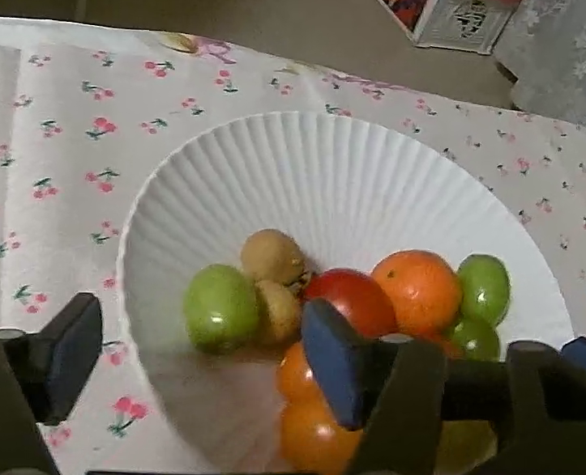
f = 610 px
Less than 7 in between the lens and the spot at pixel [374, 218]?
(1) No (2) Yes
1
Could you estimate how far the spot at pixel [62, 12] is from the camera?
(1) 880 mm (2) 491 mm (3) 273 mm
1
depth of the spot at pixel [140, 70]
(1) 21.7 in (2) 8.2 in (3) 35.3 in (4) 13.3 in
4
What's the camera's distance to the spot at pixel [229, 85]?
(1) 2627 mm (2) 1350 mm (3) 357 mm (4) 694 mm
3
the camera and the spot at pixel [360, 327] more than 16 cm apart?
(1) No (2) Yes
2
